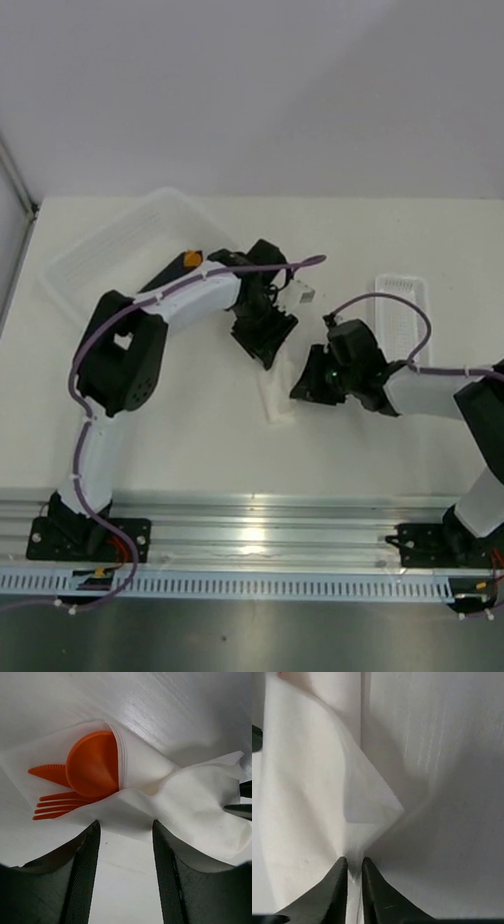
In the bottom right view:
Query: Determine the axial distance between the fingertips and the napkin seen at x=305, y=788.
Result: 3.3cm
Query: Please say if the napkin seen at x=305, y=788 is on the left or right of the tool.
Result: left
